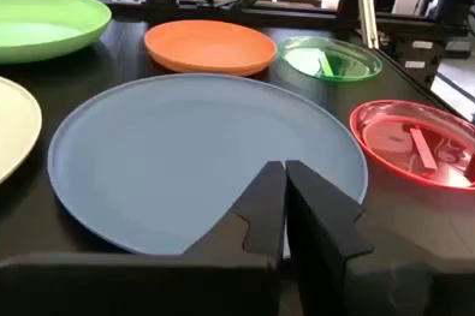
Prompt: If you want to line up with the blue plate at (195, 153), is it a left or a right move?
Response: left

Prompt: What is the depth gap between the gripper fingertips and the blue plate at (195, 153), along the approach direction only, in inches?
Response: 8.6 in

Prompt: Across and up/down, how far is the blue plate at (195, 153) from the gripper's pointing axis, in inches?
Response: 2.2 in to the left, 4.0 in down

